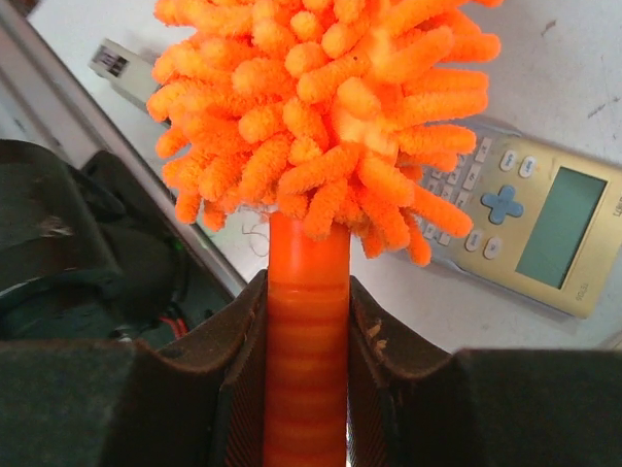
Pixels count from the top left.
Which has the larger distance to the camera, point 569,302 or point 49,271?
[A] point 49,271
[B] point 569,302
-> B
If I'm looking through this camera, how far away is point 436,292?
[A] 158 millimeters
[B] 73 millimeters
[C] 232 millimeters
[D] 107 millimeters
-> C
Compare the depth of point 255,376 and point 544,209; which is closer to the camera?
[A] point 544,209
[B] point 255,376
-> B
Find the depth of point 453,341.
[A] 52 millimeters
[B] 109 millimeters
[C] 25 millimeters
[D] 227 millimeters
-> D
